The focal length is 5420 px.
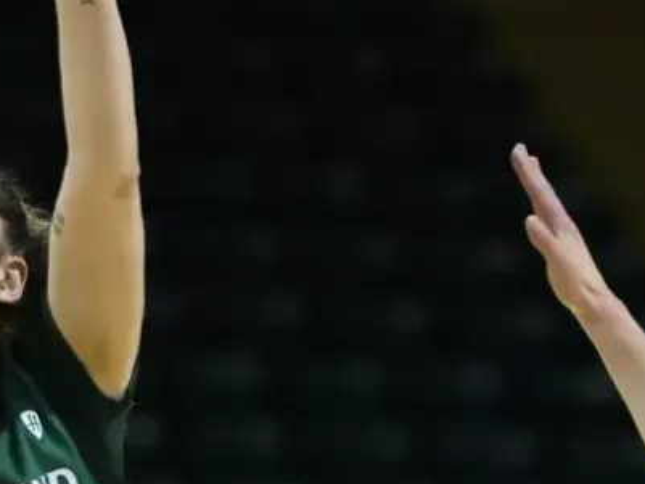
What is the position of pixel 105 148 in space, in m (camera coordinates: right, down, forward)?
(-0.28, -0.12, 7.02)

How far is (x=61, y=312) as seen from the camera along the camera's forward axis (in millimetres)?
7222

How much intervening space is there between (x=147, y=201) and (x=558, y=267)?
17.7m

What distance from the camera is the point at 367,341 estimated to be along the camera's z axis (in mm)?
24975

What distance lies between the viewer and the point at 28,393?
7.30 metres

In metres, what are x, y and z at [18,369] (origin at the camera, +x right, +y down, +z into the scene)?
(-0.41, 0.17, 7.36)

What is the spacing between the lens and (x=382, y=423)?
2417cm

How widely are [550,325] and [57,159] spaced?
247 centimetres

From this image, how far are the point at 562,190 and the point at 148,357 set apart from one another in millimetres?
4156

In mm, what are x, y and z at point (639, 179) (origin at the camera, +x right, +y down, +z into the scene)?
(1673, -331, 28718)

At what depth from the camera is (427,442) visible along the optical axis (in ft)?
79.3

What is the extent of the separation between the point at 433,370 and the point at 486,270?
1.27m

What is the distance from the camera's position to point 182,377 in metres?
23.8

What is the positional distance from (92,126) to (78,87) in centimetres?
6

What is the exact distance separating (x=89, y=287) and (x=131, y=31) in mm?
20371

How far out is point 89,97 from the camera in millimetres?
7032

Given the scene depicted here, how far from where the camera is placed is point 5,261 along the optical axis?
24.7 ft

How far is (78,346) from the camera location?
23.8 ft
